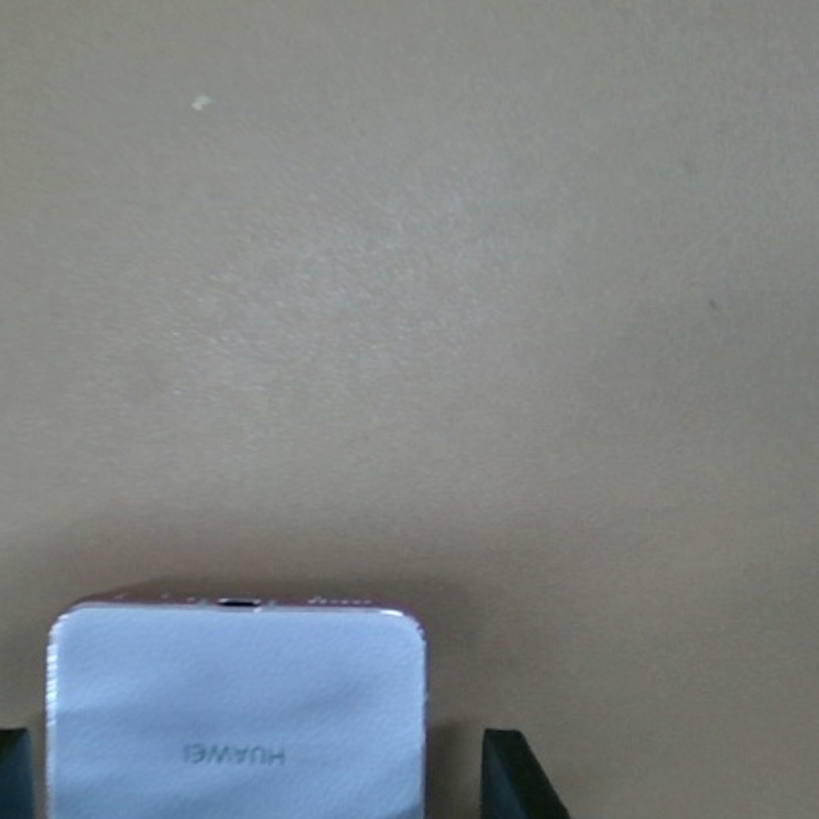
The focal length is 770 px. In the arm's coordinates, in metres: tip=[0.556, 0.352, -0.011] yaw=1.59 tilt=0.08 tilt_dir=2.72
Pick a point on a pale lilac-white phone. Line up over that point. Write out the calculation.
Pale lilac-white phone: pixel (239, 768)
Going straight down, the gripper lands at: (257, 747)
Gap right in the picture ≈ -0.003 m
Gap up in the picture ≈ 0.004 m
Picture right, in the arm's axes = (cos(yaw), sin(yaw)) = (cos(1.59), sin(1.59)) = (-0.019, 1.000)
Picture up, in the arm's axes = (-sin(yaw), cos(yaw)) = (-1.000, -0.019)
Move = gap right · picture right + gap up · picture up = -0.003 · (-0.019, 1.000) + 0.004 · (-1.000, -0.019) = (-0.004, -0.003) m
New position = tip + move = (0.556, 0.352) + (-0.004, -0.003) = (0.552, 0.349) m
Distance to move = √((-0.004)² + (-0.003)²) = 0.005 m
Lined up to begin with (within 0.02 m)? 0.005 < 0.02, so yes
